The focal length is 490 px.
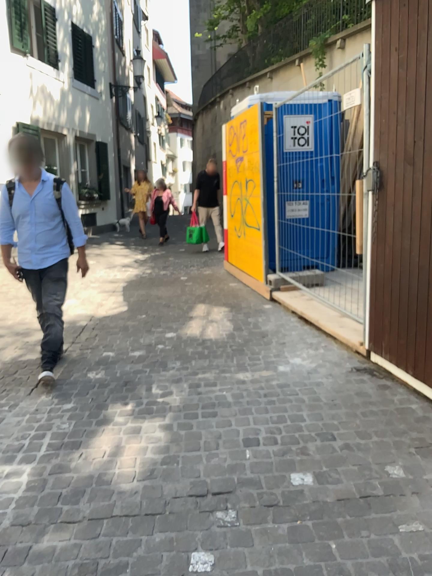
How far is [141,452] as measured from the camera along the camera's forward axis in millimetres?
2438

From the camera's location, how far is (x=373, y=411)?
8.96 feet

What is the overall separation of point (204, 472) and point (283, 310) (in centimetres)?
287

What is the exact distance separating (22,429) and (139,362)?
43.7 inches

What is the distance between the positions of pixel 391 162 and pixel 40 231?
2.36m

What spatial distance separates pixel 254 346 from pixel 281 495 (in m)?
1.91

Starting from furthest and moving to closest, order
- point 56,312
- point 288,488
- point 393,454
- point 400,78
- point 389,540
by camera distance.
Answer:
point 56,312
point 400,78
point 393,454
point 288,488
point 389,540

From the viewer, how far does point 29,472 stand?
2311 millimetres

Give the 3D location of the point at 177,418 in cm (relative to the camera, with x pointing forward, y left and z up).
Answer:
(277, 22, -75)

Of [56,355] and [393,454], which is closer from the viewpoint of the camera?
[393,454]

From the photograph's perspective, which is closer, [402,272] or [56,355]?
[402,272]

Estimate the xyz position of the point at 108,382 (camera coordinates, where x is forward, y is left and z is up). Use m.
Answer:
(3.33, 0.75, -0.66)

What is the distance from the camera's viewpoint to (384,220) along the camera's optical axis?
294 cm

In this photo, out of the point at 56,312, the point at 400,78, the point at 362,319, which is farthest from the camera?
the point at 362,319

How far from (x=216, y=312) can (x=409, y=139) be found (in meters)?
2.77

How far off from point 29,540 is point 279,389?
5.50ft

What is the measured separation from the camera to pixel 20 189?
11.2 feet

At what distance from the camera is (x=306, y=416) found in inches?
107

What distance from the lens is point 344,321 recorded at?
414 cm

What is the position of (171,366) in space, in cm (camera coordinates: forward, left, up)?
(356, 34, -59)

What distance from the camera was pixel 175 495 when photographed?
2090mm

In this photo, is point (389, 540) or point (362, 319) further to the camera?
point (362, 319)

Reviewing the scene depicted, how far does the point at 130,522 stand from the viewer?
6.37 feet
